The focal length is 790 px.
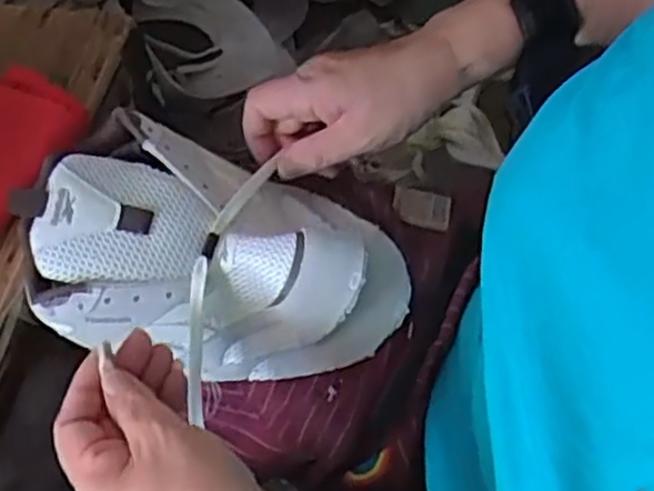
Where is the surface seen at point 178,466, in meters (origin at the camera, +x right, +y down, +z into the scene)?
(-0.067, 0.099, 0.353)

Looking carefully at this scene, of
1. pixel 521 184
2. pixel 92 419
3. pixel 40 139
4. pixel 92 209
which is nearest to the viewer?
pixel 521 184

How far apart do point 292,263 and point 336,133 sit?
0.090 m

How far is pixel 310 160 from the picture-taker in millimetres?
498

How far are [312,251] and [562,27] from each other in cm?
20.5

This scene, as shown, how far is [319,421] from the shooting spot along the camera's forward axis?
49.7 cm

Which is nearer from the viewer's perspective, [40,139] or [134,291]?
[134,291]

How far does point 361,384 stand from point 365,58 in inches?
7.84

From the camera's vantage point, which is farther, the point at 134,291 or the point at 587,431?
the point at 134,291

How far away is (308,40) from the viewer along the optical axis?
1.062 metres

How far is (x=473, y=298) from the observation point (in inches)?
19.07

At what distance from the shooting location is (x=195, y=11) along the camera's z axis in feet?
2.703

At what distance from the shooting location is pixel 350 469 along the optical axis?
0.530 m

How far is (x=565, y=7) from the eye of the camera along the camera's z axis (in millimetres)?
483

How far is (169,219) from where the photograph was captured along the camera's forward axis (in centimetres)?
46.0

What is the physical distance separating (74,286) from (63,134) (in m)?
0.167

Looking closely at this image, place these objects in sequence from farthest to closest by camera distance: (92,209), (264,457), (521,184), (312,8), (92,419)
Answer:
(312,8), (264,457), (92,209), (92,419), (521,184)

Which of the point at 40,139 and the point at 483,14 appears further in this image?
the point at 40,139

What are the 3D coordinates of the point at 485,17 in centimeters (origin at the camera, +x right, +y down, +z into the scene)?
(9.6, -13.8, 48.4)

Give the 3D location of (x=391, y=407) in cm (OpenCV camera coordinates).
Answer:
(4.0, 10.0, 49.3)

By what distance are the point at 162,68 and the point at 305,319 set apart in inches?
15.53

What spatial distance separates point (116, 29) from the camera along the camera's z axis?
58.7cm

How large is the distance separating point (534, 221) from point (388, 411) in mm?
196
